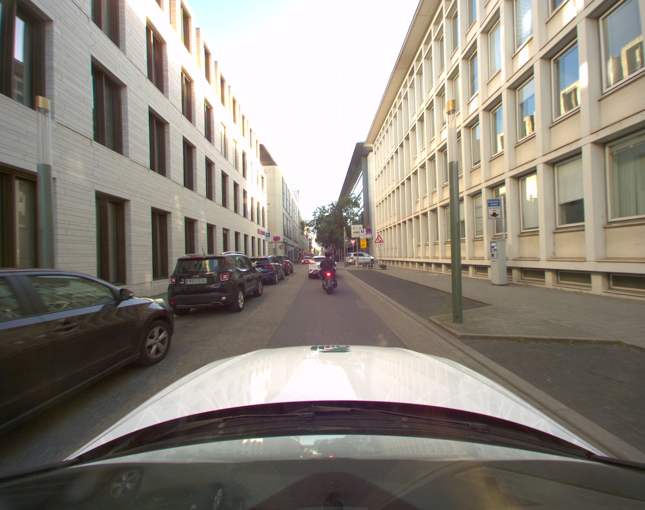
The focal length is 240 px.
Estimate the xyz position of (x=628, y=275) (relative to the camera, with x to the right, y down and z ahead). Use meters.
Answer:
(7.16, 0.52, 5.73)

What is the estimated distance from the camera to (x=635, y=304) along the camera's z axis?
5.17 metres

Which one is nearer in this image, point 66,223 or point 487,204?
point 66,223

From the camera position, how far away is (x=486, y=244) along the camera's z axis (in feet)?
33.3

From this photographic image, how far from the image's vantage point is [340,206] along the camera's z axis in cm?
4411

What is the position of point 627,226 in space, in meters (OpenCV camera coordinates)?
(7.07, -0.62, 5.68)

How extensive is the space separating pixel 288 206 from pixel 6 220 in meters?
48.1

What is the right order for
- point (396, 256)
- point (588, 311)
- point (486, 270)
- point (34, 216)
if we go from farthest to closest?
point (396, 256)
point (486, 270)
point (34, 216)
point (588, 311)

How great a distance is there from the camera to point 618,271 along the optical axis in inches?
223

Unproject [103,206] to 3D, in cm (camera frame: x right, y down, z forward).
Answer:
(-739, -155, 798)

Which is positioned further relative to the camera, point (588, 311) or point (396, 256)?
point (396, 256)

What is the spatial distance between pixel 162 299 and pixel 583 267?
32.4 feet

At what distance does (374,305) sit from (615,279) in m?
5.96

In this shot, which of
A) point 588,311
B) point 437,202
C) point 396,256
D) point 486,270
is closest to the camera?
point 588,311

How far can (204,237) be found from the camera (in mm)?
14278

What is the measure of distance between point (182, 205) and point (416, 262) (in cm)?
1543

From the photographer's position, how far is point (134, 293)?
123 inches

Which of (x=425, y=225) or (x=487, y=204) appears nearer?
(x=487, y=204)

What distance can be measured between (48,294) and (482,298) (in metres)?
8.60

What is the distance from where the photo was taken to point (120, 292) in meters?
3.15

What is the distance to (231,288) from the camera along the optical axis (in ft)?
20.7

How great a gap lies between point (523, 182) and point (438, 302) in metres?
5.60

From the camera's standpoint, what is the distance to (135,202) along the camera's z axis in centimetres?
890
